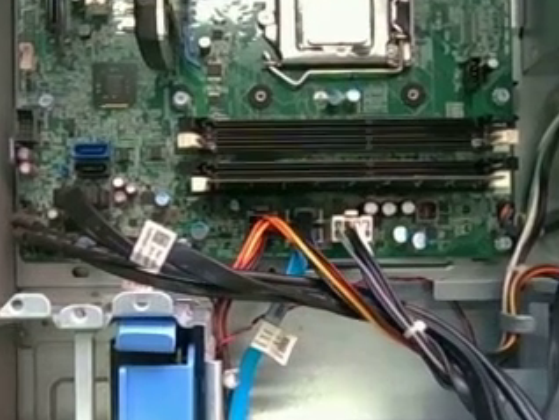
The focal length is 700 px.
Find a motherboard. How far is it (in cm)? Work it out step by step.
Location: (266, 25)
Edges: (18, 50), (510, 50)
Span in pixels = 510 - 18 = 492 px
Physical span ≈ 24.1 cm
Depth = focal length · physical span / span in pixels = 700 · 24.1 / 492 = 34.3 cm
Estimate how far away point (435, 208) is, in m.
0.33
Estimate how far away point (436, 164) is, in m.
0.33
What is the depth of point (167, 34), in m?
0.29
